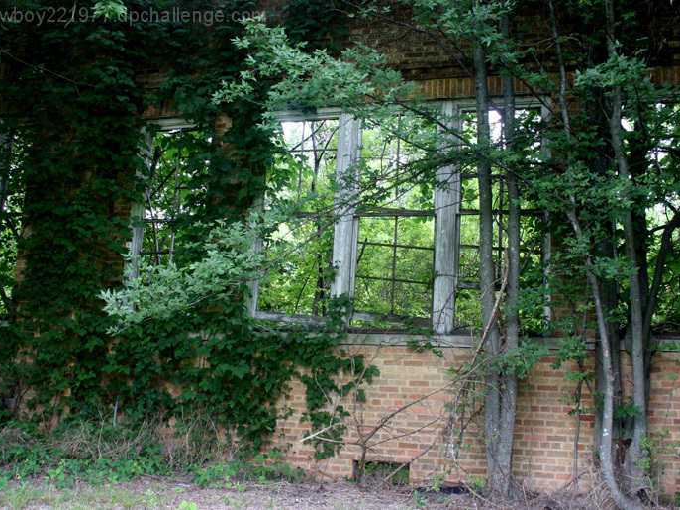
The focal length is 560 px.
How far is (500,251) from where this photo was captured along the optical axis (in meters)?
5.74

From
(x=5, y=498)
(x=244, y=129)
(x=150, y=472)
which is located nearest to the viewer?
(x=5, y=498)

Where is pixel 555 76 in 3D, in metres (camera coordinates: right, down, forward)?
(2.25, -1.86, 5.82)

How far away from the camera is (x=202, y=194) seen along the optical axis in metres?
6.36

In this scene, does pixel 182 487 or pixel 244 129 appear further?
pixel 244 129

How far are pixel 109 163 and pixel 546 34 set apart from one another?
201 inches

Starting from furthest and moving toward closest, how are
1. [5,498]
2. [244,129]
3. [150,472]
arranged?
[244,129]
[150,472]
[5,498]

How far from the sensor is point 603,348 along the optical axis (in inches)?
189

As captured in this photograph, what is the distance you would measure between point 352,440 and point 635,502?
254cm

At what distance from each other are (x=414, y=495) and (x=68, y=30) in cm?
672

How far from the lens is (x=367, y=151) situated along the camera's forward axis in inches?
259

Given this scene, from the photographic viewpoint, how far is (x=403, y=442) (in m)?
5.46

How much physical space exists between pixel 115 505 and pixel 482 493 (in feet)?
10.1

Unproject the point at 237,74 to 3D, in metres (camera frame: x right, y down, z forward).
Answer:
(-1.18, -2.07, 6.47)

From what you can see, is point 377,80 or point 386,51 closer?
point 377,80

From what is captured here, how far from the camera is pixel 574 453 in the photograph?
16.6 ft

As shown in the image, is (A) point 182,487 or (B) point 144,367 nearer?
(A) point 182,487

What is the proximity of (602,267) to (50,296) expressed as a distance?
5822mm

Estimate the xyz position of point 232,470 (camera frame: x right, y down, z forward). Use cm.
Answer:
(-101, 202, 526)

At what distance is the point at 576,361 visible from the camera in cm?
526

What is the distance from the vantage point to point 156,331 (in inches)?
242

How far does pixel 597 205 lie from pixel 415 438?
8.96ft

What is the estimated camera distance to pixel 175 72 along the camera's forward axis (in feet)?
22.1
